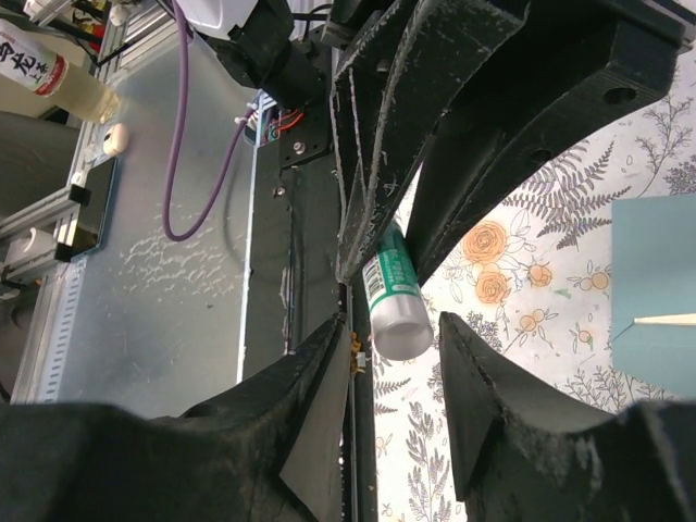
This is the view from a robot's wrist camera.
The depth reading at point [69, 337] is 0.704 m.
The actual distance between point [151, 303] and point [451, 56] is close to 0.586 m.
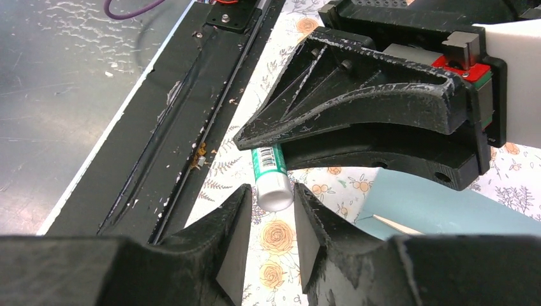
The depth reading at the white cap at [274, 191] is 0.143 m.
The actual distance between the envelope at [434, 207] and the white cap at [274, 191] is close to 0.284 m.
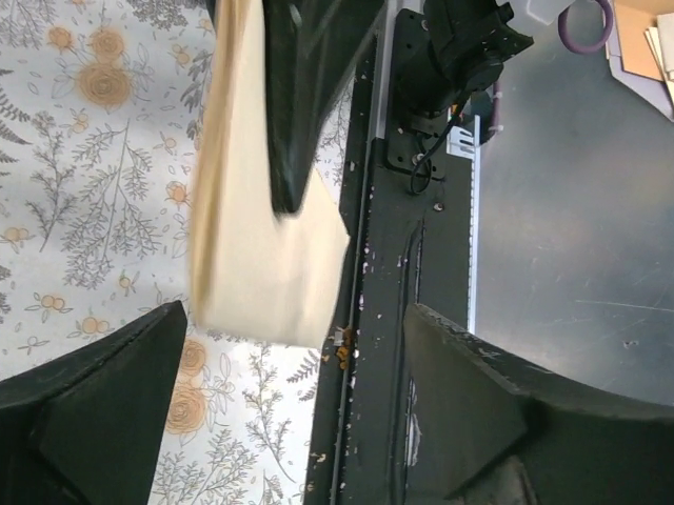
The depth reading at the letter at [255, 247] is 0.107 m.
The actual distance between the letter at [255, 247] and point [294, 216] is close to 0.013 m.
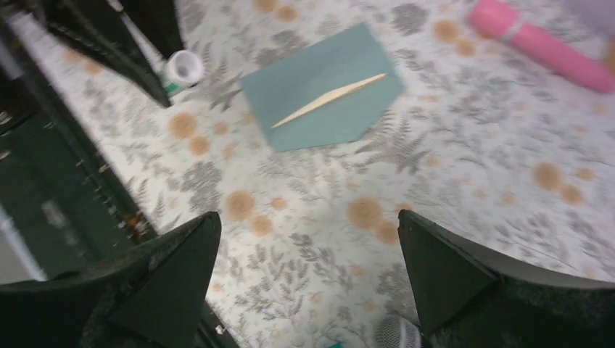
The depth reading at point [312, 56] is 0.478 m.
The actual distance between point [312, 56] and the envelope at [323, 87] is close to 0.055 m.
